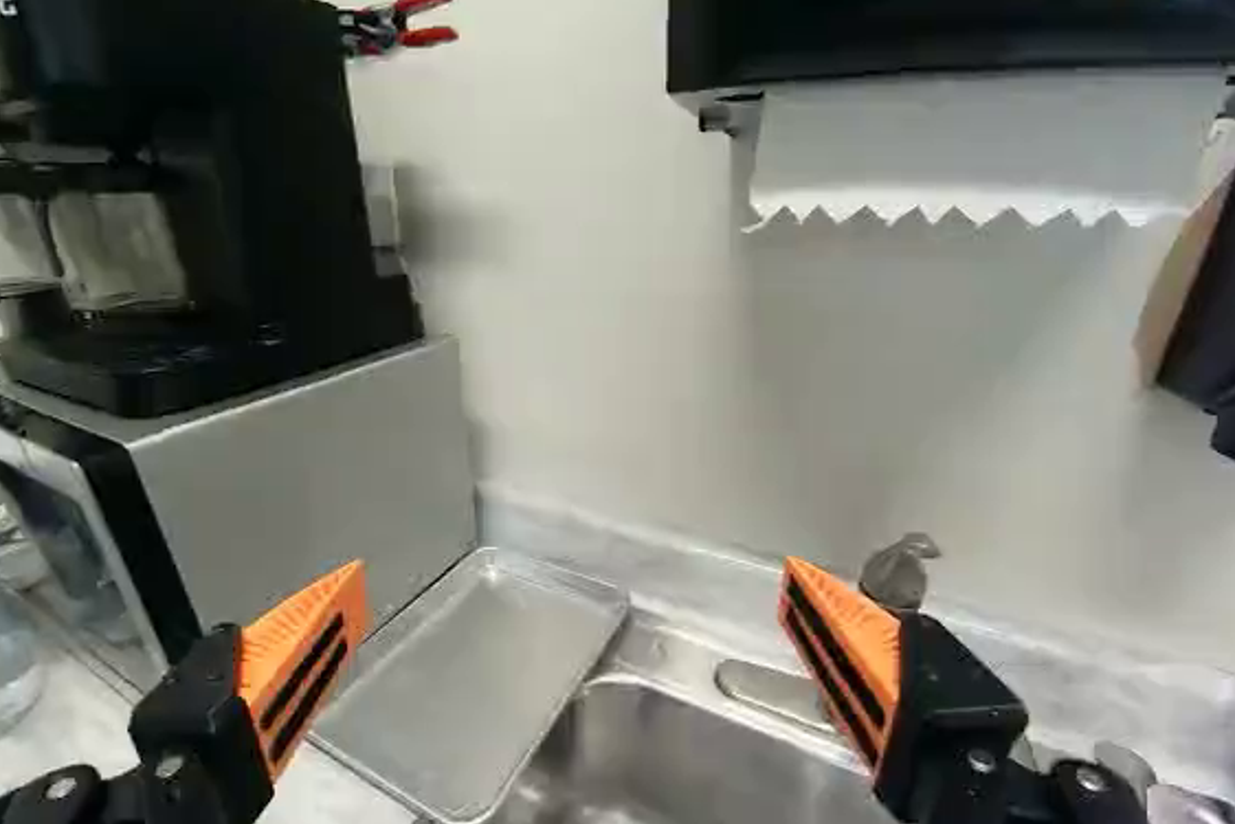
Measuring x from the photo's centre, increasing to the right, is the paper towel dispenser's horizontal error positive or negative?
positive
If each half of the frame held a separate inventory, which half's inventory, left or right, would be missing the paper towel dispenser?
left
